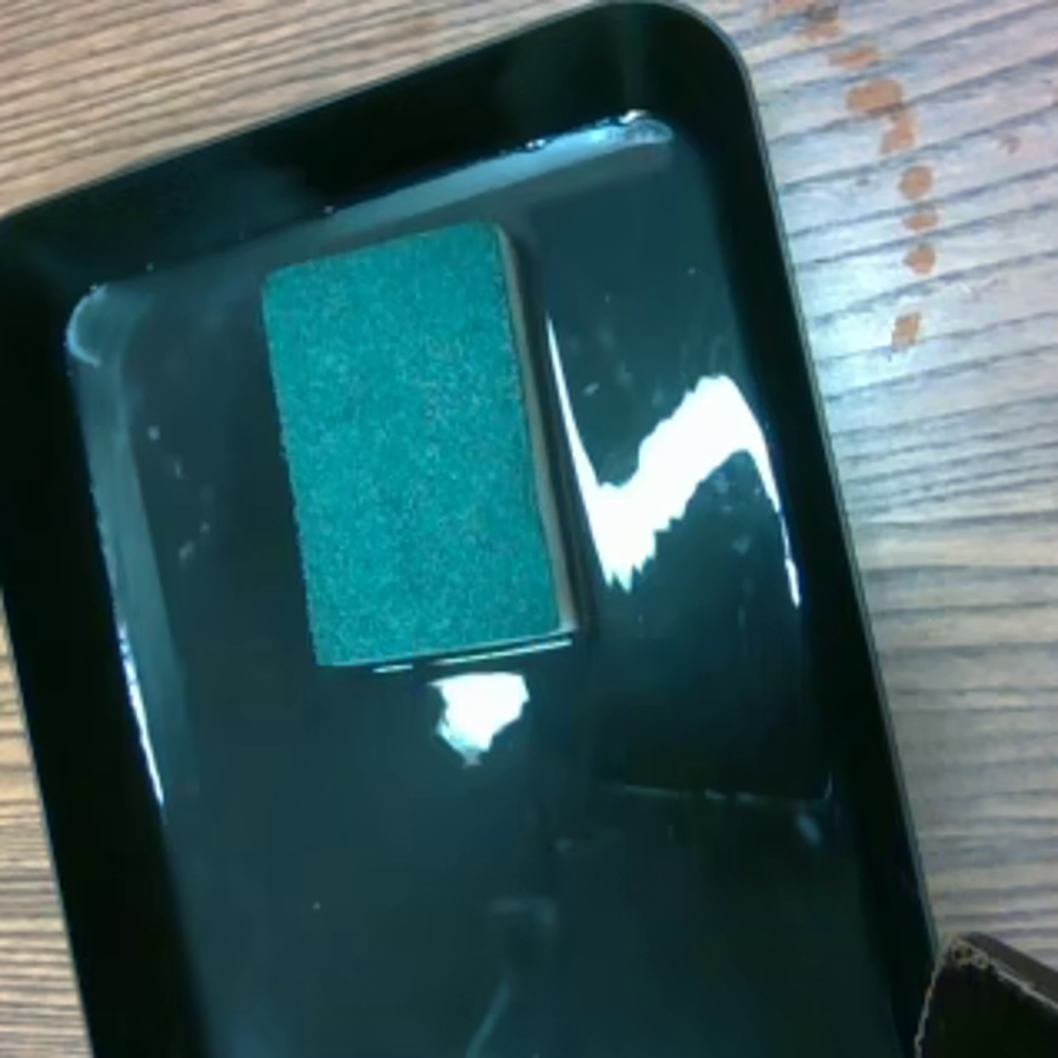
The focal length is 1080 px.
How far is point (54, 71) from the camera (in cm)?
29.4
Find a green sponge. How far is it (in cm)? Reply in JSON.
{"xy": [394, 331], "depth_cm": 23.6}
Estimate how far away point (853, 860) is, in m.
0.243
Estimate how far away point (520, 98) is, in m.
0.237
